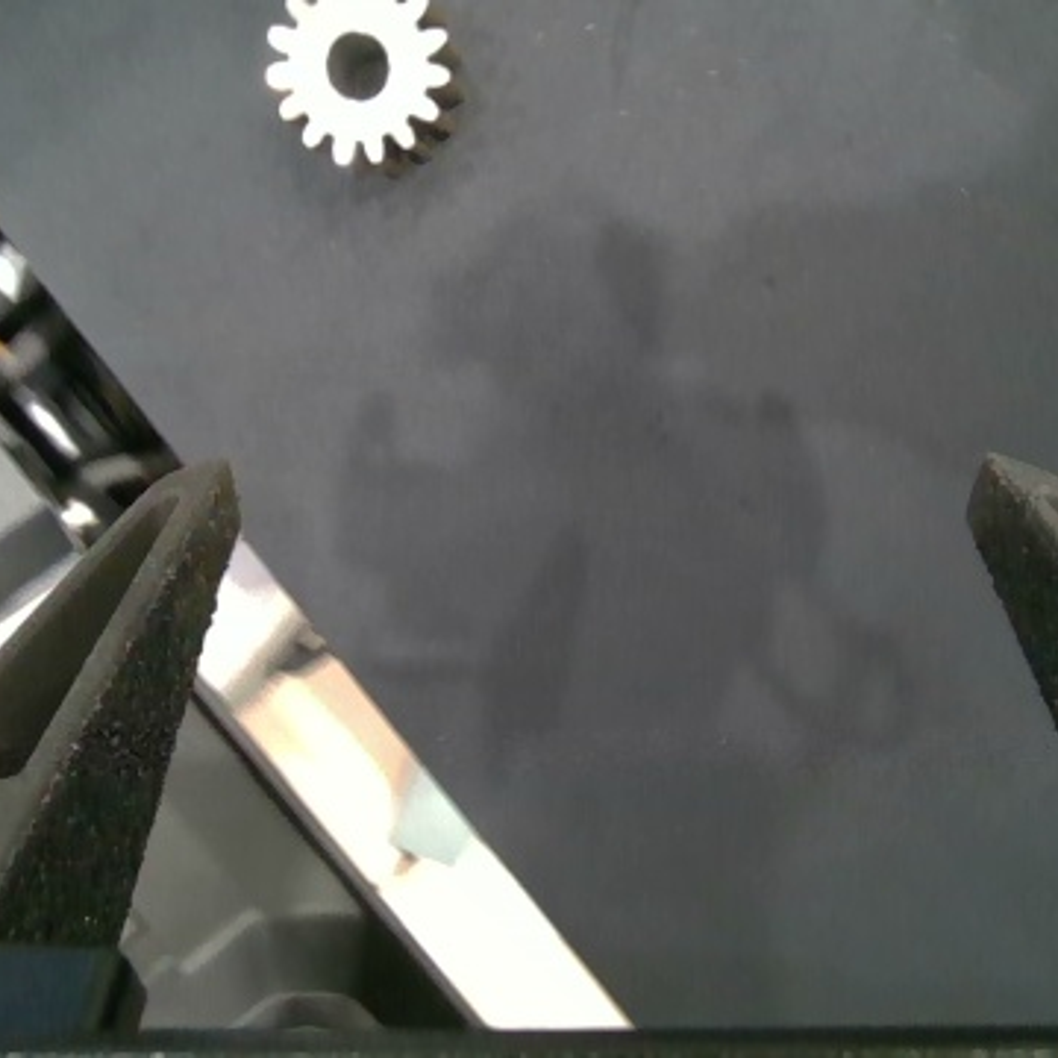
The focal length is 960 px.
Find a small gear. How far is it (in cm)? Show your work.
Position in the image: (362, 72)
Opposite edges: (268, 83), (451, 83)
Size in pixels = 451 - 268 = 183 px
Physical size ≈ 4.2 cm
Distance from the camera = focal length * physical size / size in pixels = 960 * 4.2 / 183 = 22.0 cm
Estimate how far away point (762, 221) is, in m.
0.240
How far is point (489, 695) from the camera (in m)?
0.284
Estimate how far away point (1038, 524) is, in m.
0.108
